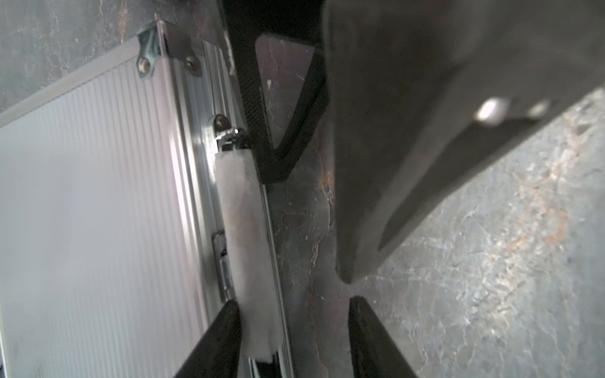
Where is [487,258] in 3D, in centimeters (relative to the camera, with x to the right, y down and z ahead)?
(8.4, 2.9, 12.1)

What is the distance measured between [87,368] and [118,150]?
0.11 meters

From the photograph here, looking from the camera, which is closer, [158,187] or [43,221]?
[158,187]

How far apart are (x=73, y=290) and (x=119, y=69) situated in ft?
0.38

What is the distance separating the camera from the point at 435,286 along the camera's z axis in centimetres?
13.0

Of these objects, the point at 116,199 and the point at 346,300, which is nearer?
the point at 116,199

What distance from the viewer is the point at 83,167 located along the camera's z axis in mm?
128

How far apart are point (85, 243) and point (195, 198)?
0.261 feet

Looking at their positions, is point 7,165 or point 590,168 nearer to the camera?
point 590,168

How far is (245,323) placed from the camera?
88 mm

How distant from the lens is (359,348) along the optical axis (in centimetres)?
7.4

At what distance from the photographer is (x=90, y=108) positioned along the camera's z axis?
0.400ft

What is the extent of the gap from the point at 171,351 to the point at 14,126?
0.16 meters

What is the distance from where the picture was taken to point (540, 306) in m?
0.12

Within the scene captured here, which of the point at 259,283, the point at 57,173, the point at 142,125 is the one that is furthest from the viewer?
the point at 57,173

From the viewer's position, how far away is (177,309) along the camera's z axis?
111mm

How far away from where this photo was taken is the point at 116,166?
118mm

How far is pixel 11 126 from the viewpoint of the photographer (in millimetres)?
152

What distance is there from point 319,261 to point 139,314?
93 millimetres

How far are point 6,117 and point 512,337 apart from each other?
0.30 meters

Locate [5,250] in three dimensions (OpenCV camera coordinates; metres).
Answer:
(-0.197, 0.038, 0.165)

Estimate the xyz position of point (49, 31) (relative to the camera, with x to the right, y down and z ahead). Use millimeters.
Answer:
(-253, -147, 236)

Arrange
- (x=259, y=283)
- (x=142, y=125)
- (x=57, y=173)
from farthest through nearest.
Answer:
1. (x=57, y=173)
2. (x=142, y=125)
3. (x=259, y=283)
